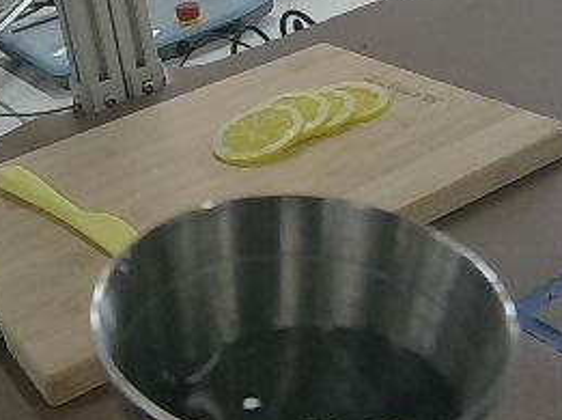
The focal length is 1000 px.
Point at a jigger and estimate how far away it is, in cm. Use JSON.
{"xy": [306, 354], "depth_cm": 20.6}
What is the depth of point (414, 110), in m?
0.624
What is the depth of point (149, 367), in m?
0.196
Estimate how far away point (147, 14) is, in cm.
73.6
